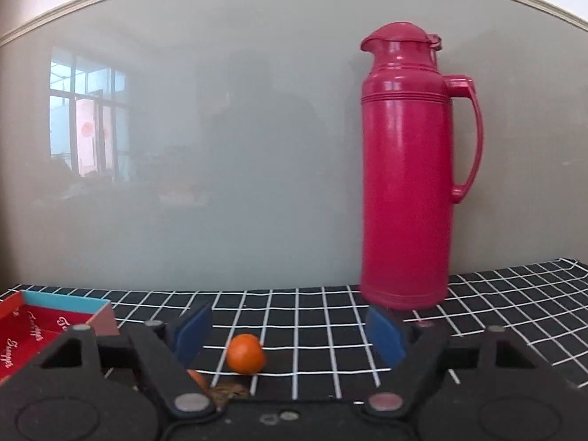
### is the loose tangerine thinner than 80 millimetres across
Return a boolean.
True

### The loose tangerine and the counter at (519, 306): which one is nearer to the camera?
The loose tangerine

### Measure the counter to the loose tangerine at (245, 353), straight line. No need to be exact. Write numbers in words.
Three hundred eighty-eight millimetres

